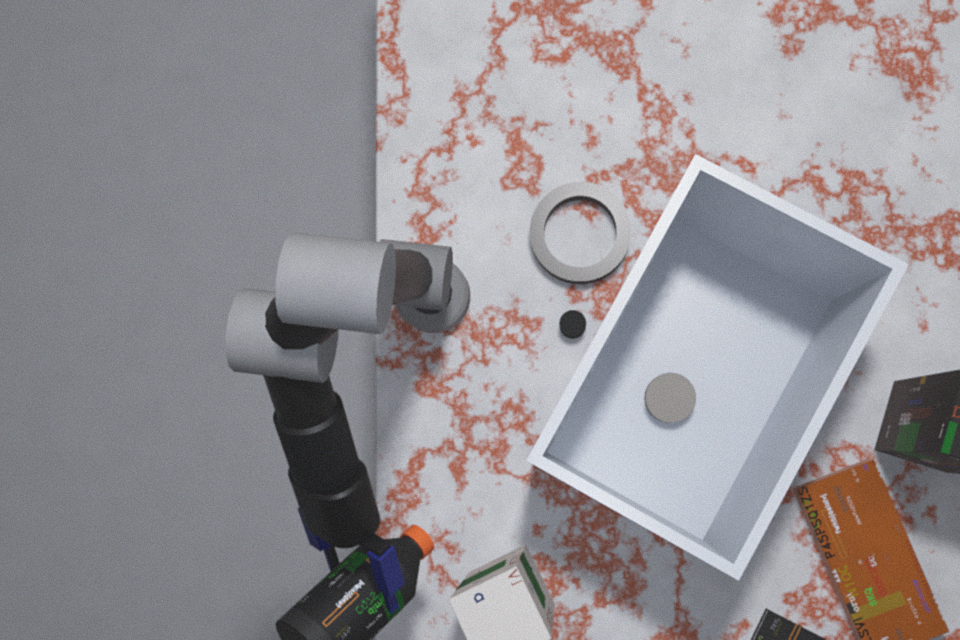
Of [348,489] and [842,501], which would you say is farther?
[842,501]

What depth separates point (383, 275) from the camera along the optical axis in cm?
69.3

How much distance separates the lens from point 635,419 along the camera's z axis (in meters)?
1.137

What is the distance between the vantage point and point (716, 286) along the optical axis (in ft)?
3.755

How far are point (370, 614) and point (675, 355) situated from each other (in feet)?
1.400

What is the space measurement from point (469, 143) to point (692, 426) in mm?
384

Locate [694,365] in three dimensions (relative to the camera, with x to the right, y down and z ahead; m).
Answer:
(0.223, 0.047, 1.138)

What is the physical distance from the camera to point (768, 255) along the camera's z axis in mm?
1095

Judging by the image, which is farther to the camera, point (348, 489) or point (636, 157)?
point (636, 157)

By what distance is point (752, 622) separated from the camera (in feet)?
3.636

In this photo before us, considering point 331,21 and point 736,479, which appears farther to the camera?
point 331,21

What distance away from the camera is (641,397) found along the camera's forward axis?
44.83 inches

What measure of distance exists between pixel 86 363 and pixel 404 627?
967mm

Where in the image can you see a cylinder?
[670,398]

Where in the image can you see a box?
(505, 600)

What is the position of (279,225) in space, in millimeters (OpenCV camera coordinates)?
(-341, -161, 1859)

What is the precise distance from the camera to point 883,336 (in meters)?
1.128

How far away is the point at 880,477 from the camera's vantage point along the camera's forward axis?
108.8 cm

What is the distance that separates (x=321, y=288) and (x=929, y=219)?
73.1 centimetres
